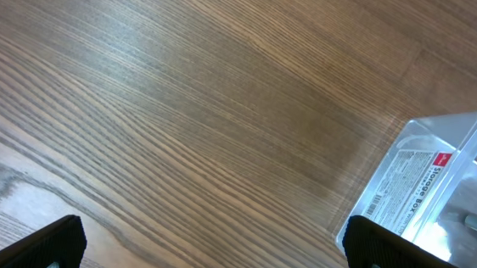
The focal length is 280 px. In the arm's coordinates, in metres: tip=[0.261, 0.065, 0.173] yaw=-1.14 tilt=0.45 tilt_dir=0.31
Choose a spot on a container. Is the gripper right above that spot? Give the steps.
Container: pixel (423, 198)
Spot straight below the gripper: (205, 162)
Gap right in the image ≈ 0.168 m
Gap up in the image ≈ -0.018 m
Image right, in the arm's axes = (cos(yaw), sin(yaw)) = (cos(-1.14), sin(-1.14)) = (0.418, -0.909)
Image up, in the arm's axes = (-sin(yaw), cos(yaw)) = (0.909, 0.418)
Move = gap right × image right + gap up × image up = 0.168 × (0.418, -0.909) + (-0.018) × (0.909, 0.418) = (0.054, -0.160) m
New position = tip + move = (0.261, 0.065) + (0.054, -0.160) = (0.315, -0.095) m
Distance to move = √(0.054² + (-0.160)²) = 0.169 m
Lined up (within 0.02 m)? 0.169 ≥ 0.02, so no
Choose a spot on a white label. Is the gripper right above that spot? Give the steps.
White label: pixel (413, 172)
Spot straight below the gripper: (205, 162)
Gap right in the image ≈ 0.181 m
Gap up in the image ≈ -0.002 m
Image right, in the arm's axes = (cos(yaw), sin(yaw)) = (cos(-1.14), sin(-1.14)) = (0.418, -0.909)
Image up, in the arm's axes = (-sin(yaw), cos(yaw)) = (0.909, 0.418)
Move = gap right × image right + gap up × image up = 0.181 × (0.418, -0.909) + (-0.002) × (0.909, 0.418) = (0.074, -0.165) m
New position = tip + move = (0.261, 0.065) + (0.074, -0.165) = (0.335, -0.100) m
Distance to move = √(0.074² + (-0.165)²) = 0.181 m
Lined up (within 0.02 m)? 0.181 ≥ 0.02, so no
